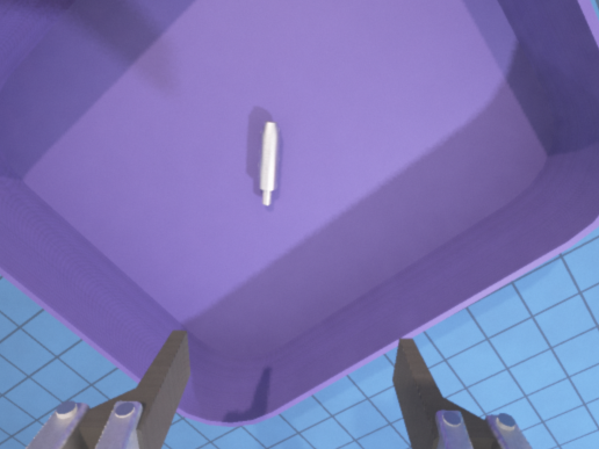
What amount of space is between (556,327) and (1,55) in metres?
0.380

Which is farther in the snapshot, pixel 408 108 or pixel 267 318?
pixel 267 318

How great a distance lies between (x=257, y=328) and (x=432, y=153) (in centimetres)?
17.1

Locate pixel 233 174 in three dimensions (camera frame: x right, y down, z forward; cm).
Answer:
(-4.0, -3.0, 23.4)

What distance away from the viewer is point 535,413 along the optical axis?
304 millimetres

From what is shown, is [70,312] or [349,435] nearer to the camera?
[70,312]

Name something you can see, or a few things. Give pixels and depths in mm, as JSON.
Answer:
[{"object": "bin", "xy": [381, 158], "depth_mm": 226}, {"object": "plug", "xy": [268, 159], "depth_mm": 218}]

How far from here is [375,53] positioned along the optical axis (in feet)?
0.673

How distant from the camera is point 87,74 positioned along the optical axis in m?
0.216

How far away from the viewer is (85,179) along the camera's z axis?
0.240 metres

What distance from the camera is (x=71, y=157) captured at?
0.235 meters

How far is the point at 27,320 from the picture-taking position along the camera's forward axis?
28.8 cm

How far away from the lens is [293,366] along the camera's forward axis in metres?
0.253

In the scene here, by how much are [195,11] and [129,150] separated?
87mm

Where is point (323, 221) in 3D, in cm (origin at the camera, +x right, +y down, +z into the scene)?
(1.5, -0.2, 24.4)

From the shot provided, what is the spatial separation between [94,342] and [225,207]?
0.349 feet

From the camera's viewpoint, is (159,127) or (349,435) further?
(349,435)

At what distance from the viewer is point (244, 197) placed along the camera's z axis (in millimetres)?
240
